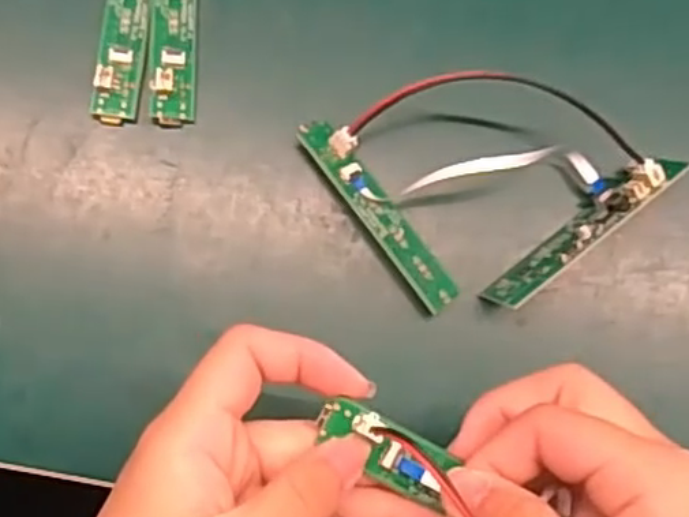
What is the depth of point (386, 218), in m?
0.32
